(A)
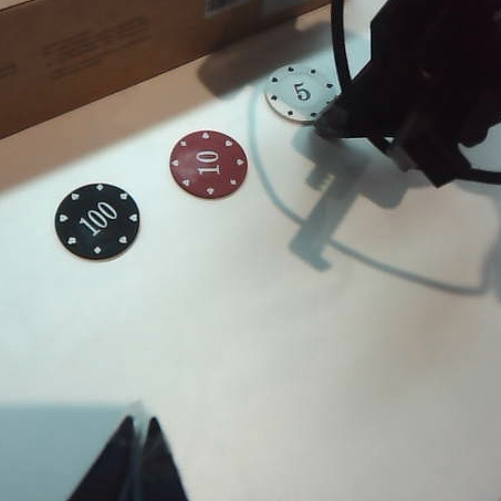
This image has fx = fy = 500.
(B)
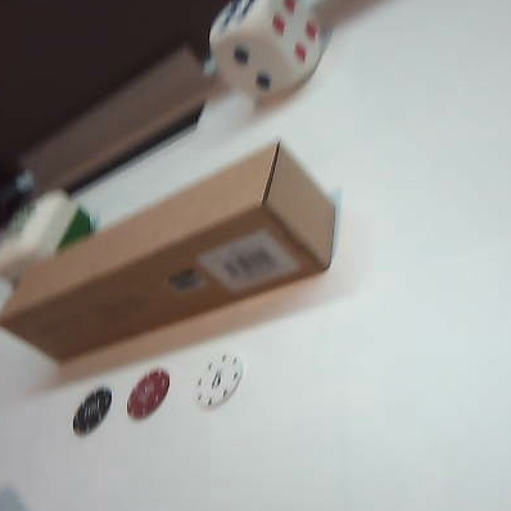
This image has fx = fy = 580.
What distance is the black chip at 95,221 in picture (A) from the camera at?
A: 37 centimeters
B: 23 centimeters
B
